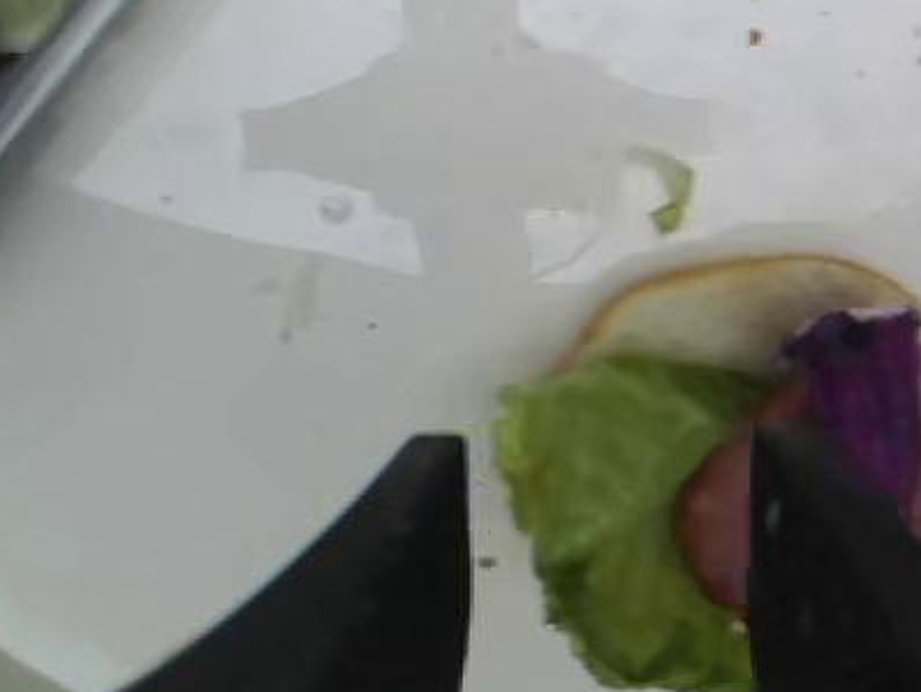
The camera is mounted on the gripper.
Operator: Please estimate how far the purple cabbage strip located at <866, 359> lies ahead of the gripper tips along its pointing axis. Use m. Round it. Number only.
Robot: 0.07
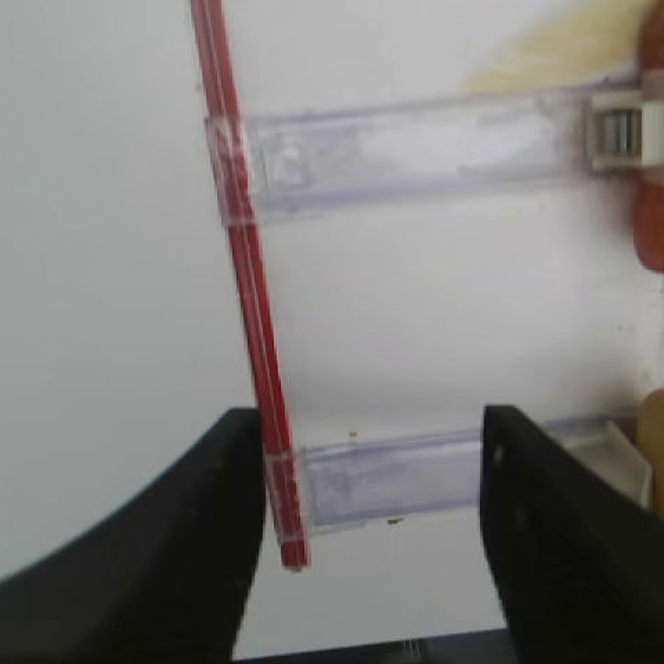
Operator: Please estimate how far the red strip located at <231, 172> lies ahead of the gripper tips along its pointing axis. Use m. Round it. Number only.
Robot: 0.14
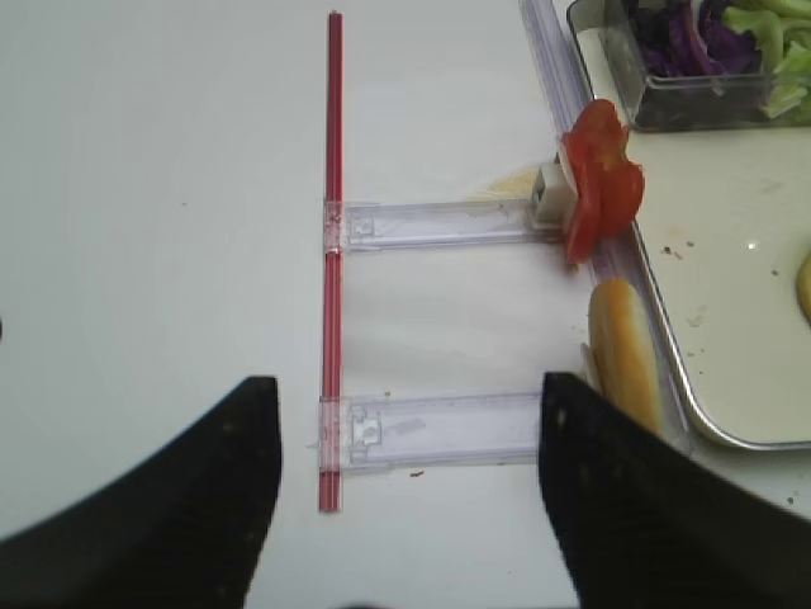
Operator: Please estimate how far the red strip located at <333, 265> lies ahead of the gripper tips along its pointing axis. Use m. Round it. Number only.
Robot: 0.26
